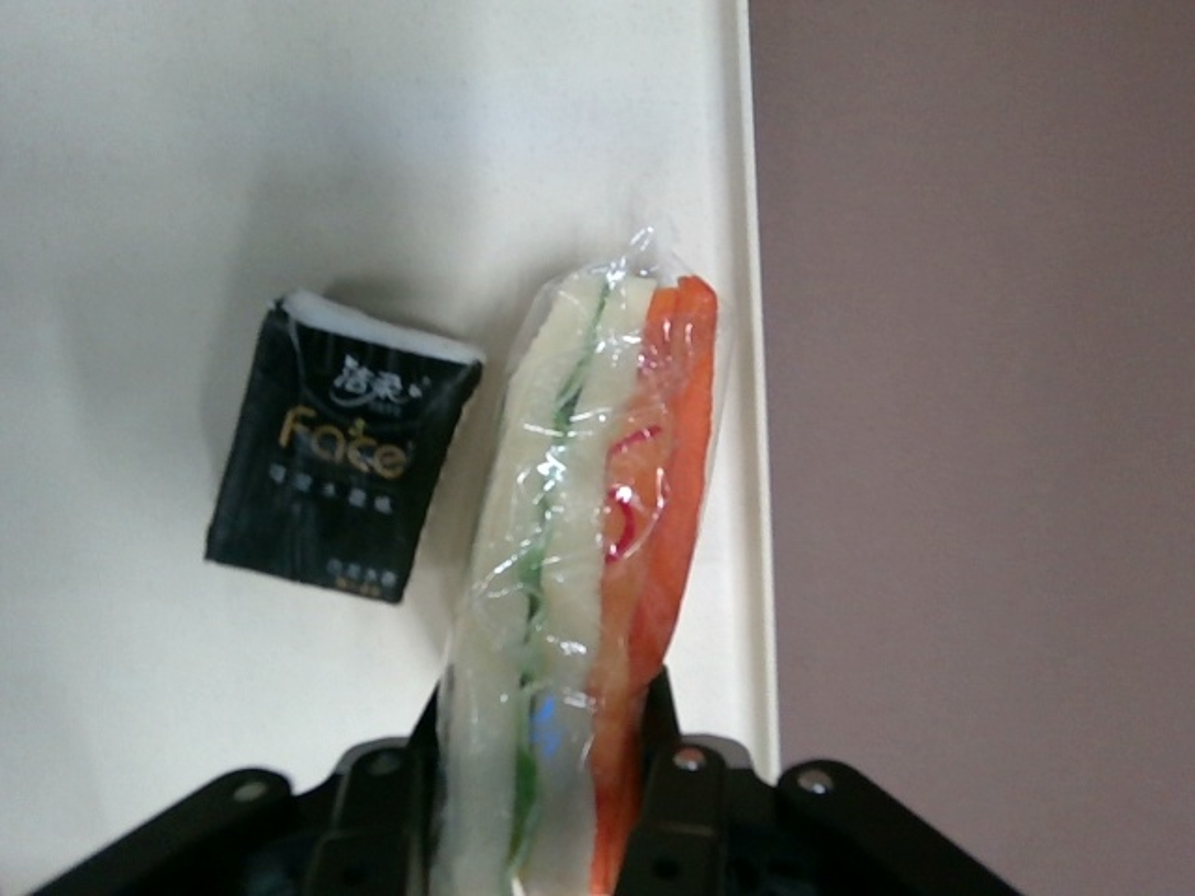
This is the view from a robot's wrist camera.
I'm trying to figure out if the tray or the sandwich is closer to the camera. Which? Reply in plain English.
The sandwich is closer to the camera.
Longest side of the small black packet — how long? Reply in plain English.
I make the small black packet about 7.2 centimeters.
I'm wondering whether the small black packet is less wide than 11 centimeters. Return a boolean.
True
